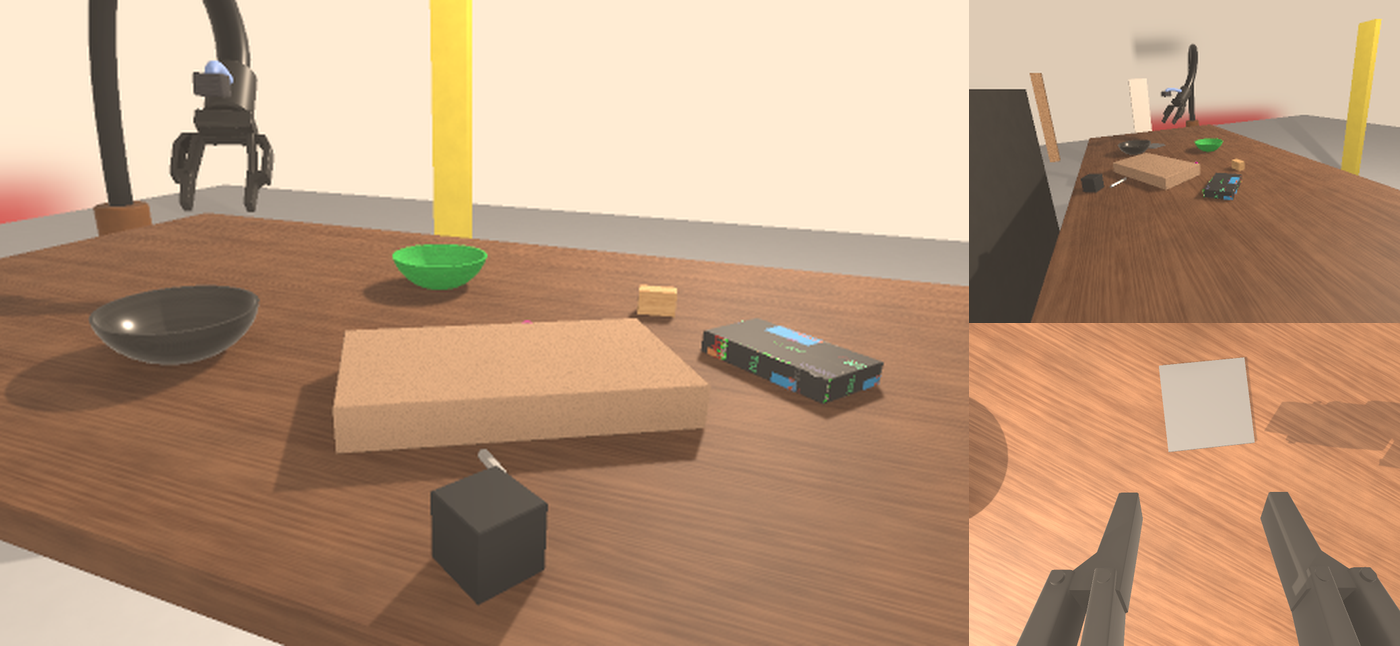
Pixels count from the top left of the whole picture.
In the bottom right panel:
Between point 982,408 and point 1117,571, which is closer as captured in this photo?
point 1117,571

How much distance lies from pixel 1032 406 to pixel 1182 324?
15.3 centimetres

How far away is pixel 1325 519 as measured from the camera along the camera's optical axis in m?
0.214

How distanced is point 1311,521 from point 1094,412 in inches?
8.55

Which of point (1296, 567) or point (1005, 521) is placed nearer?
point (1296, 567)

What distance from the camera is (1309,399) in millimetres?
217

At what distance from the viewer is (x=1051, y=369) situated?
21.1 cm

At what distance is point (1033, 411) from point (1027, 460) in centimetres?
4.4

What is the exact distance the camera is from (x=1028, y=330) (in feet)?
0.692

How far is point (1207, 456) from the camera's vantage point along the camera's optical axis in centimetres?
21.3

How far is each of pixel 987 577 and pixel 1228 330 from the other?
303mm

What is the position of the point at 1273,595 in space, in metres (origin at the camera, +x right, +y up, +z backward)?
(0.079, -0.098, -0.211)

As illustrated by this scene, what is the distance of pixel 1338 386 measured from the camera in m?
0.218

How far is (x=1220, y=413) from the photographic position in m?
0.211

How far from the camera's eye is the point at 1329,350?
0.219 metres

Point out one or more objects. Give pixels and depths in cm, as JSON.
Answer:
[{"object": "tile", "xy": [1206, 404], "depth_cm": 21.1}]

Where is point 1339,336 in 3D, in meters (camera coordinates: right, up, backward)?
(0.143, 0.136, -0.219)
